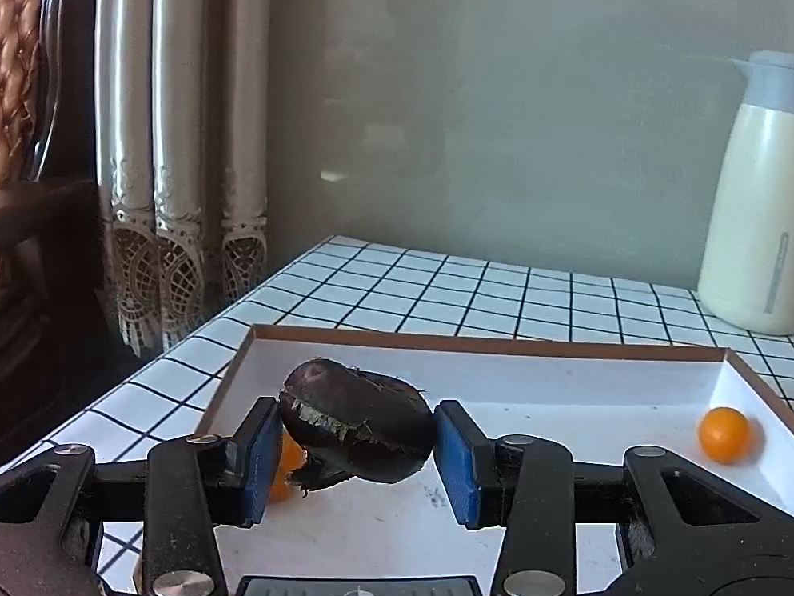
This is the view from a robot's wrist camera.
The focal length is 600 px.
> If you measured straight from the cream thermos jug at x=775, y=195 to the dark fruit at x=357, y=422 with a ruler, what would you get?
20.4 inches
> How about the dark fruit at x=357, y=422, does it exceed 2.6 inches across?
No
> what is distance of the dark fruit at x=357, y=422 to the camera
5.3 inches
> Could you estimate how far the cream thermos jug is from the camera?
18.1 inches
